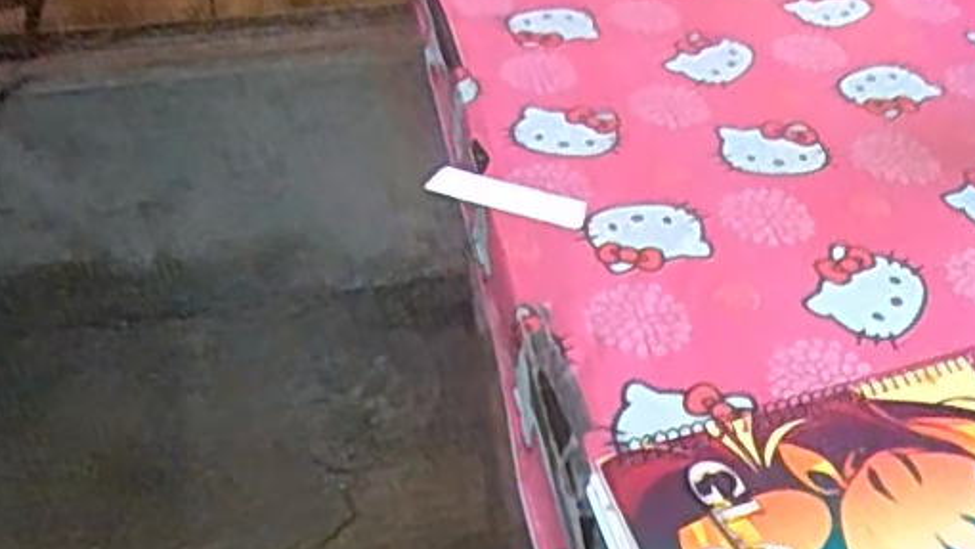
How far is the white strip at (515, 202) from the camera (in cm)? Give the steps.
Opposite edges: (430, 177), (585, 218)
Real size ≈ 11.0 cm
Size in the image = √((585 - 430)² + (218 - 177)²) = 160 px
Focal length ≈ 1090 px
Depth = focal length · real size / size in the image = 1090 · 11.0 / 160 = 74.9 cm
